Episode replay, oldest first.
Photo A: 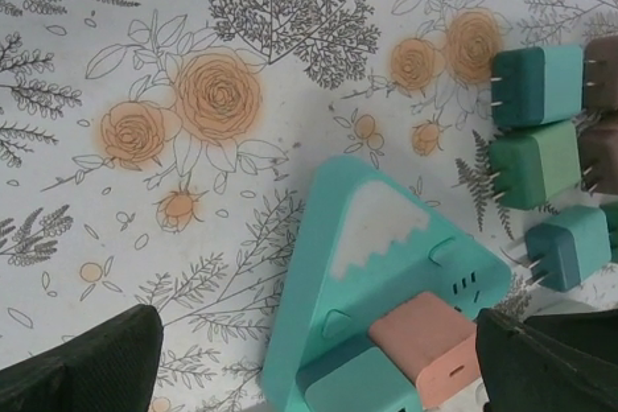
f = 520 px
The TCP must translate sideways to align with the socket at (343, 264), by 1.2 centimetres to the right.
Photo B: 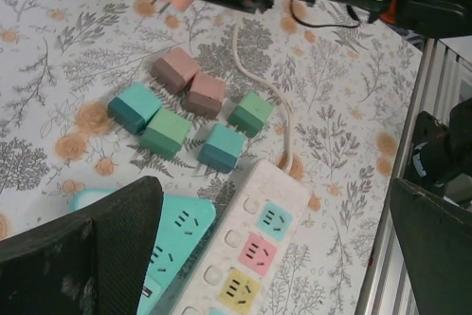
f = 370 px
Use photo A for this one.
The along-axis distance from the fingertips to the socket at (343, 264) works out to 6.4 centimetres.
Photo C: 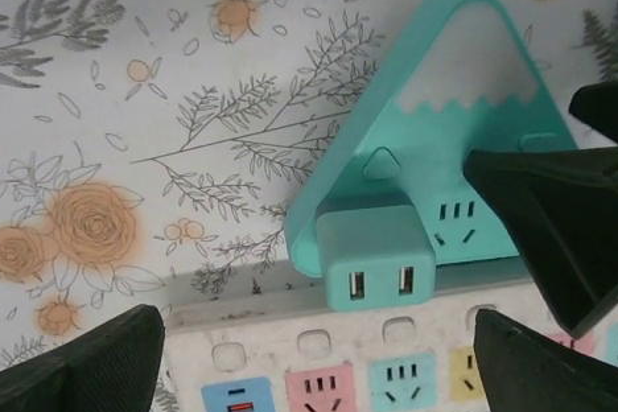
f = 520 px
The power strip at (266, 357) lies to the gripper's left.
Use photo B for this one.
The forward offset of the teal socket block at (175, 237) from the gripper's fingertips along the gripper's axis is 7.5 centimetres.
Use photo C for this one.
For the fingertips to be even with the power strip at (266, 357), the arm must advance 4.2 centimetres.
